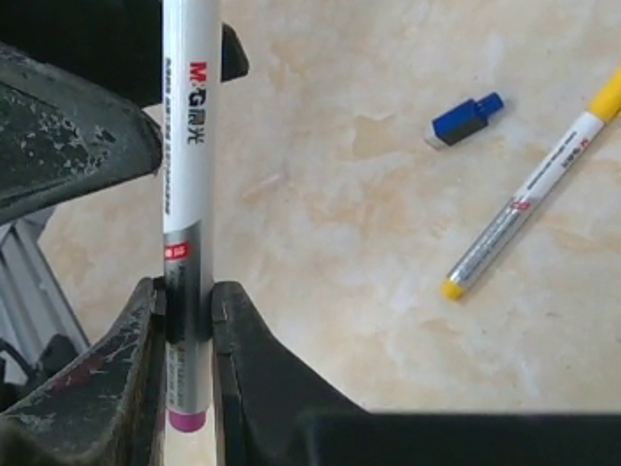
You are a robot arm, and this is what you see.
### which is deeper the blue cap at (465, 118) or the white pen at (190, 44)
the blue cap

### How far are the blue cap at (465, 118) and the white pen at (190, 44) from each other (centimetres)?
around 25 centimetres

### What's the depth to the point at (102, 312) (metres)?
around 0.53 metres

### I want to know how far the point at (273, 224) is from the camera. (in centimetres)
around 43 centimetres

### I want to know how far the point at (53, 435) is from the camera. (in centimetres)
around 7 centimetres

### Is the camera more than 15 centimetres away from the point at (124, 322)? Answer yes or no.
no

